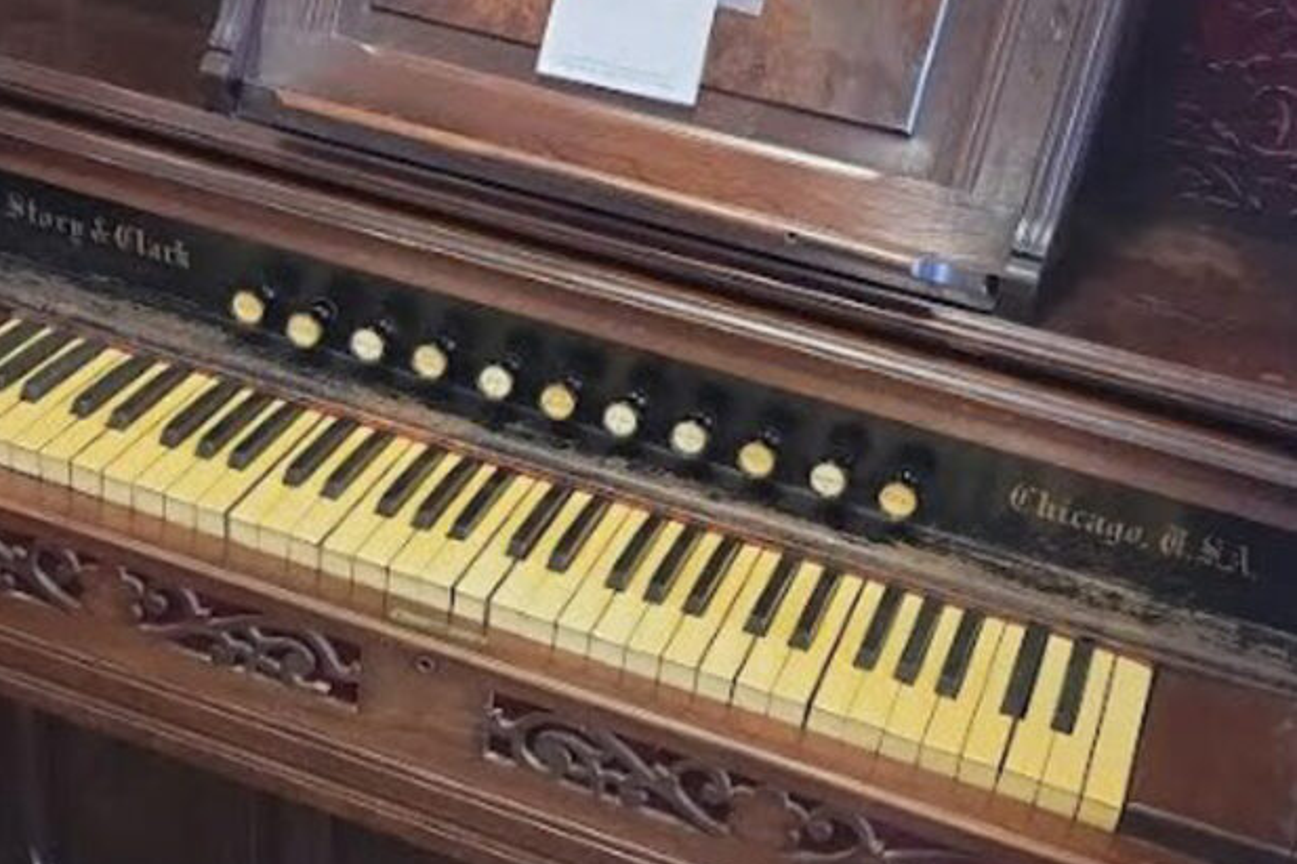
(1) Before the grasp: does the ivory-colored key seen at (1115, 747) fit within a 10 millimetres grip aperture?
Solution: No.
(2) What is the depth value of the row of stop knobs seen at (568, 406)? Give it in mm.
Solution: It's roughly 2261 millimetres from the lens.
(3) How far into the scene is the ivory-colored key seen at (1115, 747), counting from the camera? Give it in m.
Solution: The camera is 2.048 metres from the ivory-colored key seen at (1115, 747).
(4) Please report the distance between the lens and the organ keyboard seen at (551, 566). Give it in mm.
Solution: 2169 millimetres.
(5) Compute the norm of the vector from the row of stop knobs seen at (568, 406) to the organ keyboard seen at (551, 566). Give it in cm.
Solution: About 14.2 centimetres.
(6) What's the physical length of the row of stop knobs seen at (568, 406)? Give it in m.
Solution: 0.500 metres.
